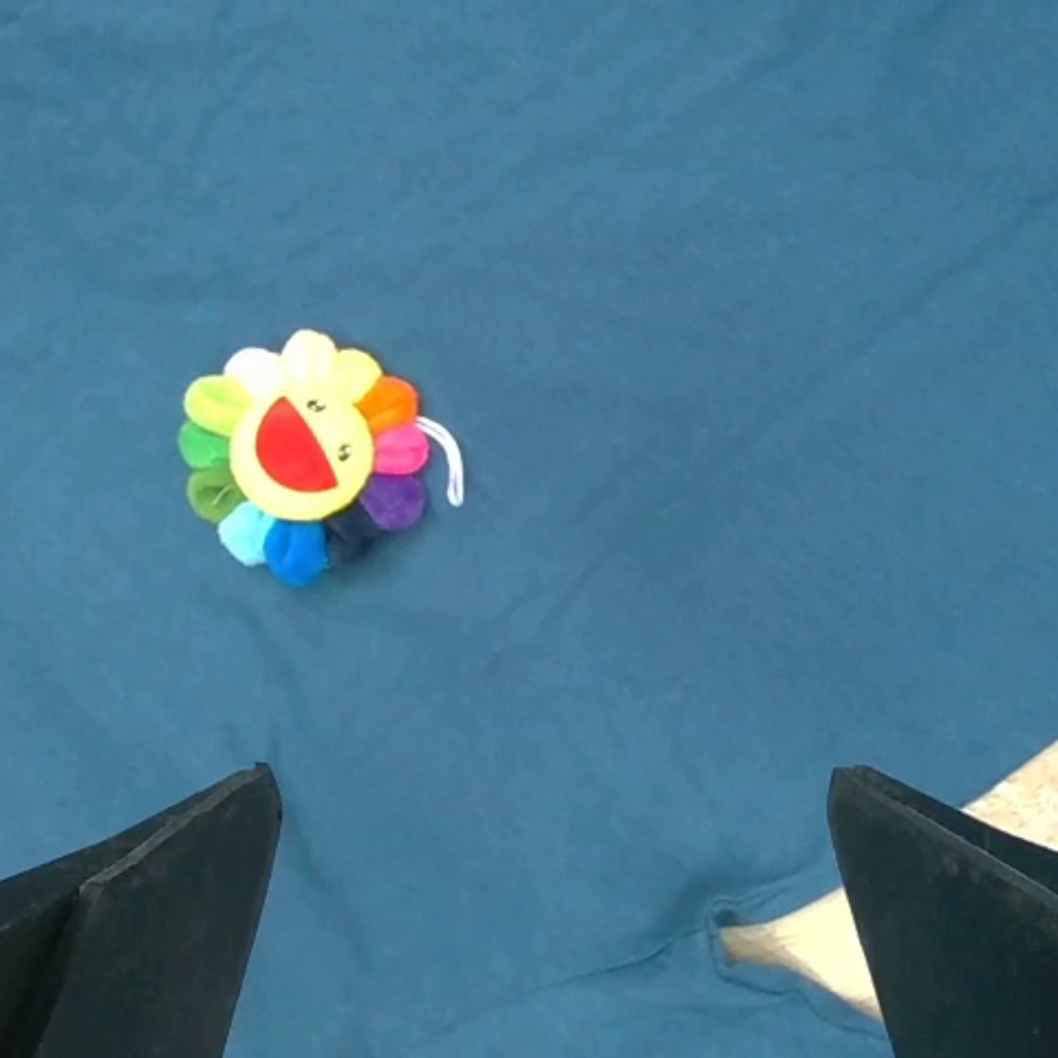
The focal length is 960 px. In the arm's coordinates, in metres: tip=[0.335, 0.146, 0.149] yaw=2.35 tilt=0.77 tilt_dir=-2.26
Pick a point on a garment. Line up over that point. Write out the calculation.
Garment: pixel (924, 318)
Going straight down, the gripper lands at: (601, 675)
Error right in the image ~ 0.094 m
Error up in the image ~ 0.104 m
Image right, in the arm's axes = (cos(yaw), sin(yaw)) = (cos(2.35), sin(2.35)) = (-0.703, 0.711)
Image up, in the arm's axes = (-sin(yaw), cos(yaw)) = (-0.711, -0.703)
Move = error right * image right + error up * image up = 0.094 * (-0.703, 0.711) + 0.104 * (-0.711, -0.703) = (-0.140, -0.006) m
New position = tip + move = (0.335, 0.146) + (-0.140, -0.006) = (0.195, 0.140) m
Length of the move = sqrt((-0.140)**2 + (-0.006)**2) = 0.140 m
Lined up before the move (within 0.02 m)? 0.140 >= 0.02, so no
